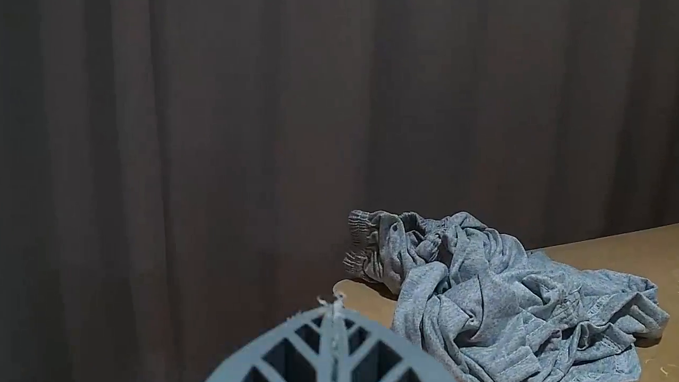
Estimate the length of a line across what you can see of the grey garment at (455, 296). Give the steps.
Real size ≈ 23.1 cm
Opposite edges: (345, 256), (639, 364)
Apparent size = √((639 − 345)² + (364 − 256)²) = 313 px
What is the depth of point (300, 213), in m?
1.00
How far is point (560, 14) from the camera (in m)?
1.08
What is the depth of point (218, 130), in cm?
88.9
